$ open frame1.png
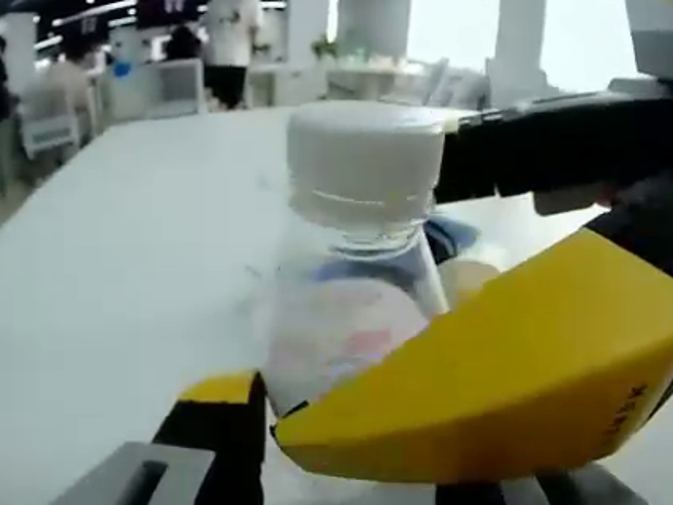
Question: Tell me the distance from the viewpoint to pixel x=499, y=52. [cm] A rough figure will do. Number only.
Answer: 248

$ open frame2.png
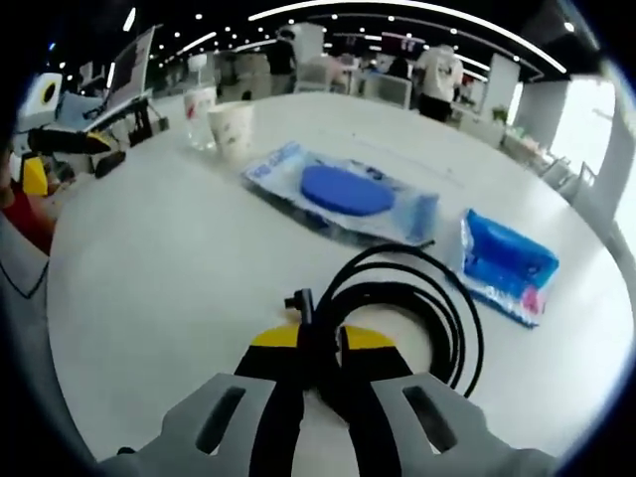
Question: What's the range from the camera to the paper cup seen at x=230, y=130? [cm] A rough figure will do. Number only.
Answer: 24

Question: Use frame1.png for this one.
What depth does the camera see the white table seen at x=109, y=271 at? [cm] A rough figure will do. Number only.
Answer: 28

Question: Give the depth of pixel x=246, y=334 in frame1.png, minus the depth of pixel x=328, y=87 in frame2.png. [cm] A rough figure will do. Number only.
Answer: -212

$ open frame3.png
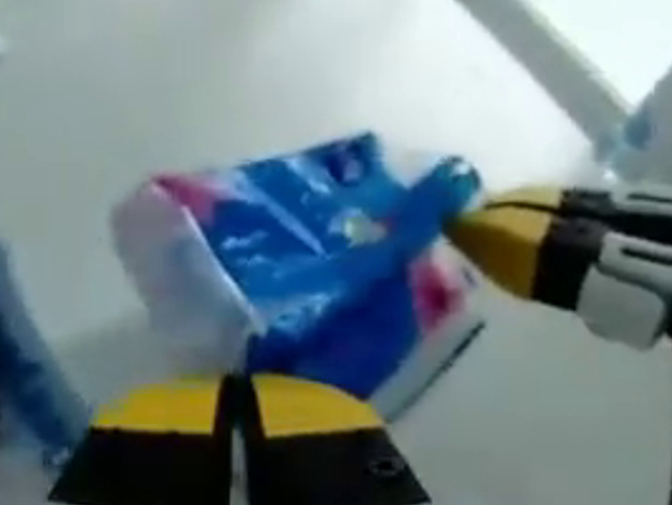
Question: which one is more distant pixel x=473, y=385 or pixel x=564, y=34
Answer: pixel x=564, y=34

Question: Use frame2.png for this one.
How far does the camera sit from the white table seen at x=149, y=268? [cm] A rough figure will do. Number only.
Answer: 14

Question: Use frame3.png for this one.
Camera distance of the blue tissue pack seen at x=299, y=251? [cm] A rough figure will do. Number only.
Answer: 15

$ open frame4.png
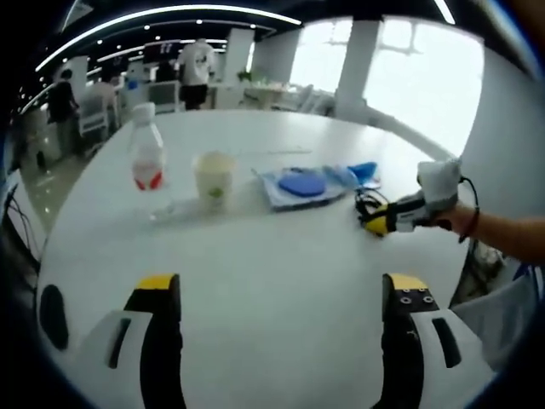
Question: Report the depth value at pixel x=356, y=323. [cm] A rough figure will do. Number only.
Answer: 17

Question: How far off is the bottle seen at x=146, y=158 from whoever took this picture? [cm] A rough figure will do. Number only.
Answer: 18

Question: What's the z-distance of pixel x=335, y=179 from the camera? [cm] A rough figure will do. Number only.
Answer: 42

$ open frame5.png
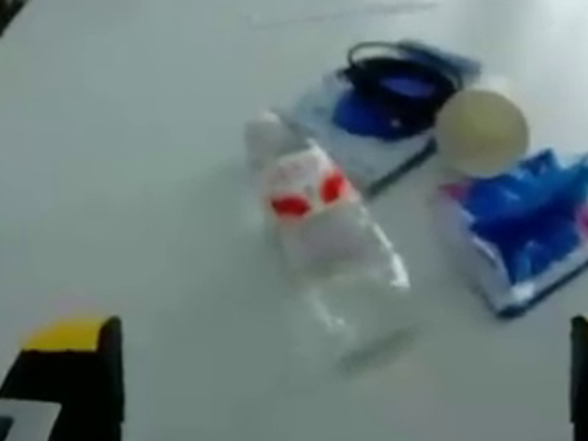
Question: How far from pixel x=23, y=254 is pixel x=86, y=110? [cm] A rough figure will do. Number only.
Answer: 18

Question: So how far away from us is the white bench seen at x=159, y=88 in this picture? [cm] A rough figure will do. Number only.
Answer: 39

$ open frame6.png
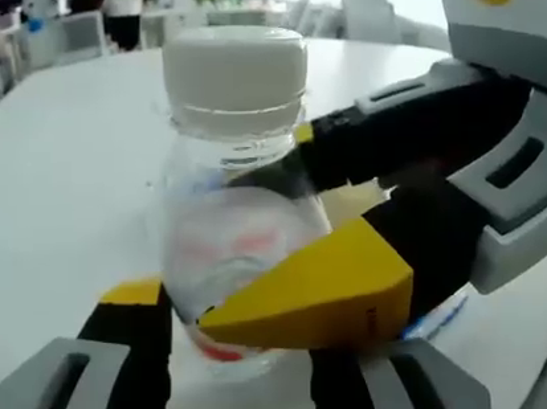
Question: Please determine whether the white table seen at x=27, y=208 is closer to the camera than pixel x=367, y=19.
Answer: Yes.

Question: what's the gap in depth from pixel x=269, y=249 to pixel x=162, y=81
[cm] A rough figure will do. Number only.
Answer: 46

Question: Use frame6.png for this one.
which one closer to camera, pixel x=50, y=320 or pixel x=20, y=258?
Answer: pixel x=50, y=320

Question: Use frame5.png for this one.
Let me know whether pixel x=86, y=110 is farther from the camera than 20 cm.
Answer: Yes.

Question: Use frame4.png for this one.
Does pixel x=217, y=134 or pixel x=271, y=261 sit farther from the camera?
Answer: pixel x=217, y=134

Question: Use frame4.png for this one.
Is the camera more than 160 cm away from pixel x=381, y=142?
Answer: No.

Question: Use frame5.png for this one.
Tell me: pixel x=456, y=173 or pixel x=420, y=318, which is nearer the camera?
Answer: pixel x=420, y=318

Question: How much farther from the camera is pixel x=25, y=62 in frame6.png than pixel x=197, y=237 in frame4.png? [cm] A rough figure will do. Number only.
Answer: 164

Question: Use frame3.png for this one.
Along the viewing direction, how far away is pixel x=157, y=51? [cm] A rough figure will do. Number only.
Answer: 34

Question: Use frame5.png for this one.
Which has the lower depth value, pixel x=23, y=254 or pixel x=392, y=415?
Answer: pixel x=392, y=415

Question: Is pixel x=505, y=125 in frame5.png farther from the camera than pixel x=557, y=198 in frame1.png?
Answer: Yes.

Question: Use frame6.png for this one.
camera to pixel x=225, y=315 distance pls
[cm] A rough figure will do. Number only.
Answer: 7

